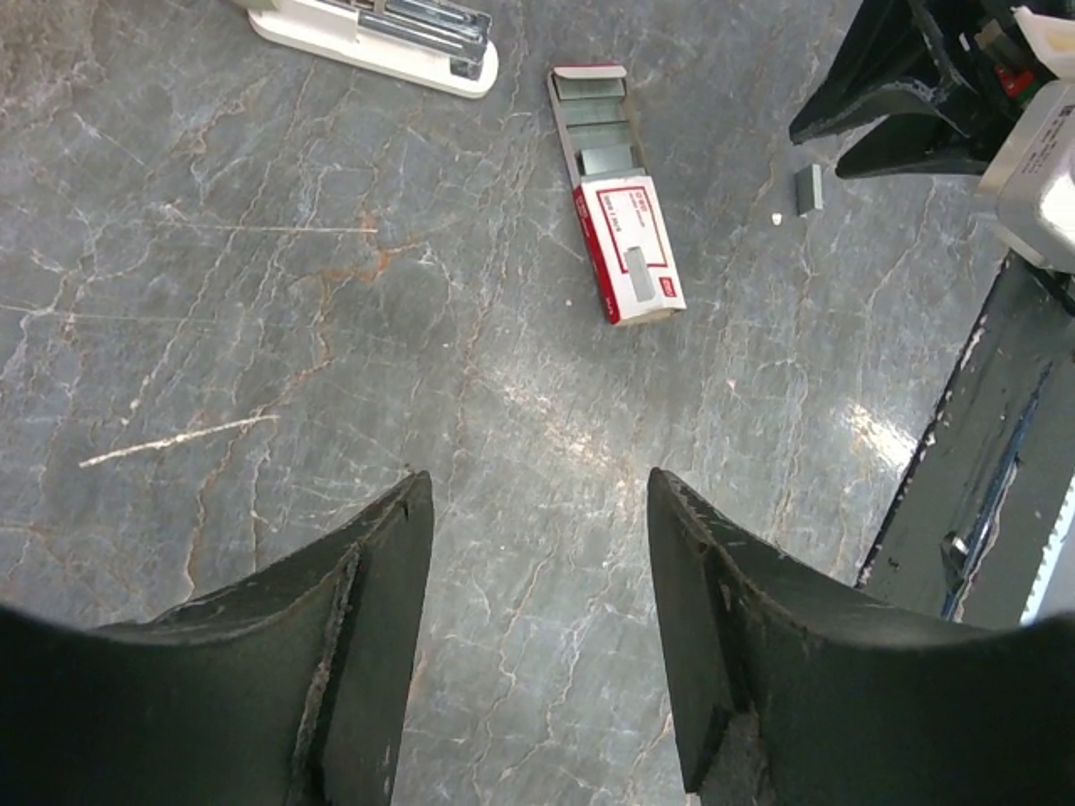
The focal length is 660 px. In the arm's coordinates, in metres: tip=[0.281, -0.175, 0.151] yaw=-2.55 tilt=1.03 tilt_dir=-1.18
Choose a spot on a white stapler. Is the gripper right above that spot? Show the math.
White stapler: pixel (378, 32)
Where the gripper would land: (438, 490)
Offset right in the image ≈ -0.032 m
Offset up in the image ≈ 0.190 m
Image right, in the arm's axes = (cos(yaw), sin(yaw)) = (cos(-2.55), sin(-2.55)) = (-0.830, -0.558)
Image up, in the arm's axes = (-sin(yaw), cos(yaw)) = (0.558, -0.830)
Move = offset right × image right + offset up × image up = -0.032 × (-0.830, -0.558) + 0.190 × (0.558, -0.830) = (0.133, -0.140) m
Goal = tip + move = (0.281, -0.175) + (0.133, -0.140) = (0.414, -0.315) m
Length of the move = √(0.133² + (-0.140)²) = 0.193 m
Lined up (within 0.02 m)? 0.193 ≥ 0.02, so no
